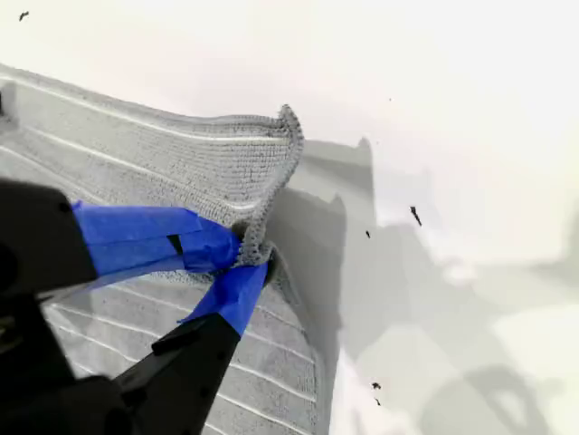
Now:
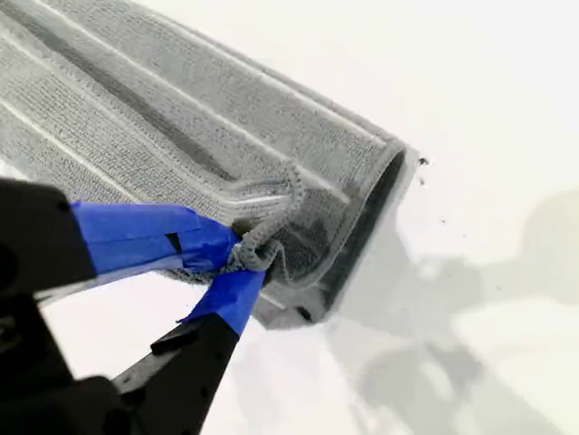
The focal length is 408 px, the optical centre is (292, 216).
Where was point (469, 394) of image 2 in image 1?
out of view
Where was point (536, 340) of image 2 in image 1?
out of view
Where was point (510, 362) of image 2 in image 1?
out of view
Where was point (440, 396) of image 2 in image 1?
out of view
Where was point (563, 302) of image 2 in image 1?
out of view
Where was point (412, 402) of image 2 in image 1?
out of view
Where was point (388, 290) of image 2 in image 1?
out of view
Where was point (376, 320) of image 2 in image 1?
out of view
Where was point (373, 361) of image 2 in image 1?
out of view
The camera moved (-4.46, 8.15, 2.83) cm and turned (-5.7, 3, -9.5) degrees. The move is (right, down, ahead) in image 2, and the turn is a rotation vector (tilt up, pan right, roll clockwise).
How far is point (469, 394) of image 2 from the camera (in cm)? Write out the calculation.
Match in image 1: out of view, so can't triangulate
Estimated depth ≈ 16.8 cm
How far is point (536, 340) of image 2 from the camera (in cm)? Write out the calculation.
Match in image 1: out of view, so can't triangulate
Estimated depth ≈ 15.5 cm
